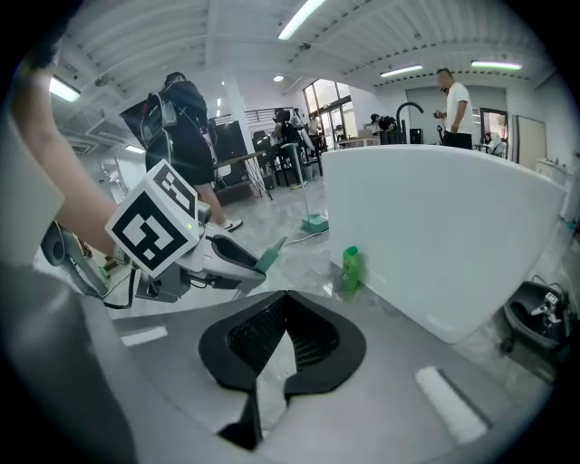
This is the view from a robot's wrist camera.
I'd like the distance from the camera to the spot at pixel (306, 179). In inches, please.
About 103.2 in from the camera.

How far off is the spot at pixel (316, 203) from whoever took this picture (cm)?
151.9 cm from the camera.

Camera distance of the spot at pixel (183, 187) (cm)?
I'd say 12.4 cm.

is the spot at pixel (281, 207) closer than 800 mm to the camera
No

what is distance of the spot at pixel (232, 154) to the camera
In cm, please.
151.5 cm, roughly.

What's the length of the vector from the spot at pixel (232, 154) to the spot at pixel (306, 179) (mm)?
About 1534 mm apart.

